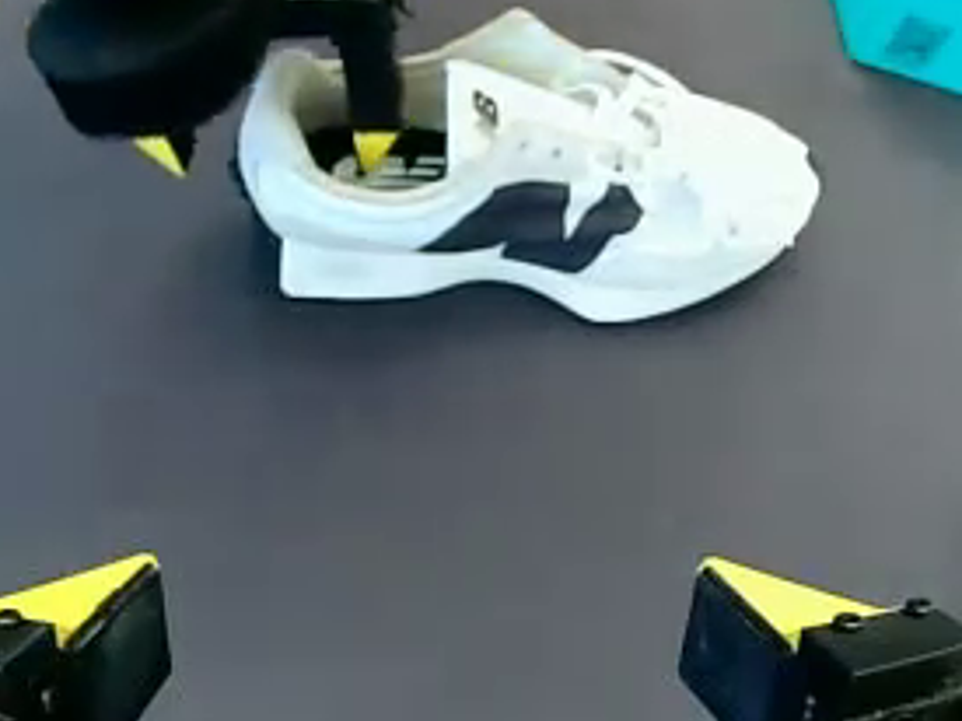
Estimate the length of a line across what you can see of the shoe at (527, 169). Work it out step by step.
Real size: about 12.5 cm
Opposite edges: (518, 286), (540, 21)
Size in the image = sqrt((540 - 518)^2 + (286 - 21)^2) = 266 px
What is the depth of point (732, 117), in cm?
32.7
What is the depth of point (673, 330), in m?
0.365
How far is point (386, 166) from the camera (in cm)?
32.7
